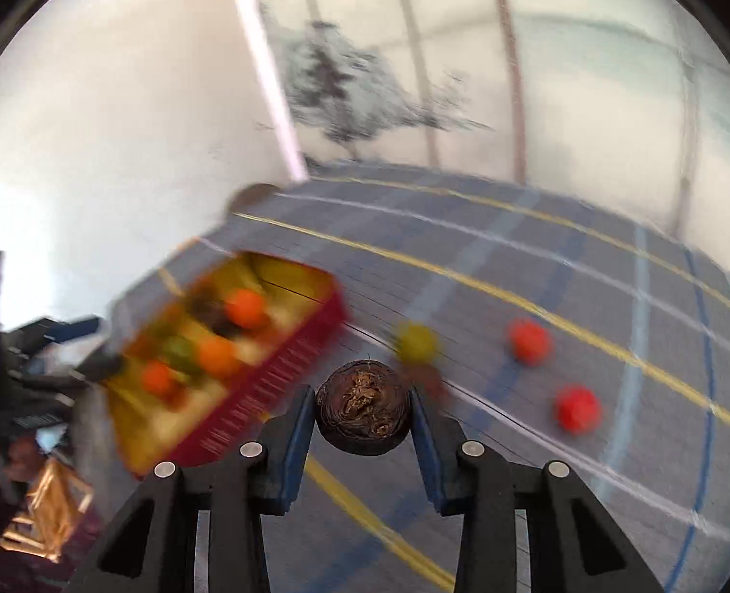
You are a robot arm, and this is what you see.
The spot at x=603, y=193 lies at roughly 0.579 m from the camera.
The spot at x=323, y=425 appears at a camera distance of 0.104 m.
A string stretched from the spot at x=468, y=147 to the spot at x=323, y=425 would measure 1.068 m.
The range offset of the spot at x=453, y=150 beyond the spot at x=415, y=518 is 0.863 m.
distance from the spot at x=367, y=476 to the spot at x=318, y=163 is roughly 1.820 m
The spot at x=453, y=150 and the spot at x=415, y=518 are 1.145 m apart.
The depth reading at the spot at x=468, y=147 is 0.916 m.
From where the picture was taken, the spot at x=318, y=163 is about 1.698 m away.
